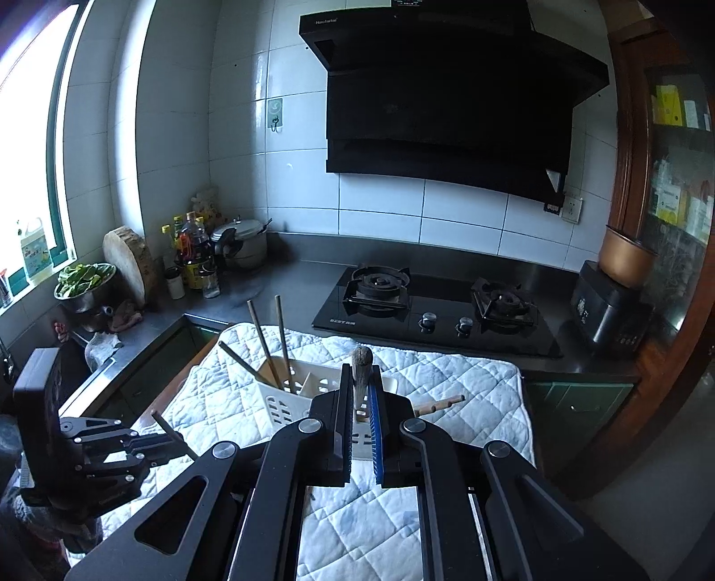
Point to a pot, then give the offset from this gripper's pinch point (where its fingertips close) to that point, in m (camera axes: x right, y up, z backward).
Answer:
(244, 242), offset (-0.431, 0.276, -0.848)

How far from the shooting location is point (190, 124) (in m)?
0.85

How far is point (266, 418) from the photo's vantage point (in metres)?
0.45

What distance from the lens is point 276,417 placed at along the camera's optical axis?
1.270ft

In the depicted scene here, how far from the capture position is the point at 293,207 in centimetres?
109.5

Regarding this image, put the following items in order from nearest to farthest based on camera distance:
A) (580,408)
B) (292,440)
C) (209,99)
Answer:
(292,440) < (580,408) < (209,99)

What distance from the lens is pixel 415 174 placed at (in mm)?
868

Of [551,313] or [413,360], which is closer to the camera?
[413,360]

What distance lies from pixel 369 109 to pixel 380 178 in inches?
10.81

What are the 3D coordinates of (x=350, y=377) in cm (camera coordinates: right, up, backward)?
(-0.2, -3.0, -11.2)

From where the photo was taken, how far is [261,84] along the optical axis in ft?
2.74

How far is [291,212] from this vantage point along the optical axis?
110.6cm

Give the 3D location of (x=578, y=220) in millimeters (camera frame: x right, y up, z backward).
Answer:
(909, 344, -815)

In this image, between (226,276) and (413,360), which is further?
(226,276)

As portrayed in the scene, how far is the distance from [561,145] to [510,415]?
0.90m

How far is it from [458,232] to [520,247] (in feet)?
0.90

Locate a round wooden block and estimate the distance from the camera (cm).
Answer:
(128, 259), 66.3 cm

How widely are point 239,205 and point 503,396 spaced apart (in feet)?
4.09

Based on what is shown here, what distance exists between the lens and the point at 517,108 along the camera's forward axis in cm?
62.1
